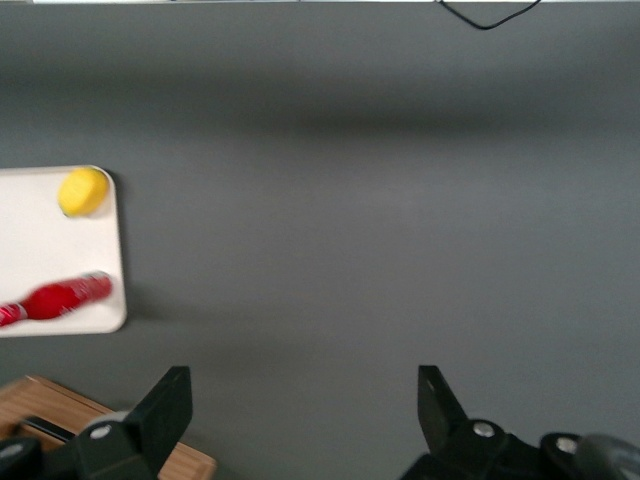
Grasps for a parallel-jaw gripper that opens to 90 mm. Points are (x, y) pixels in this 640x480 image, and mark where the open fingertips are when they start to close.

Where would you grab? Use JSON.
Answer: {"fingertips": [[82, 219], [85, 166]]}

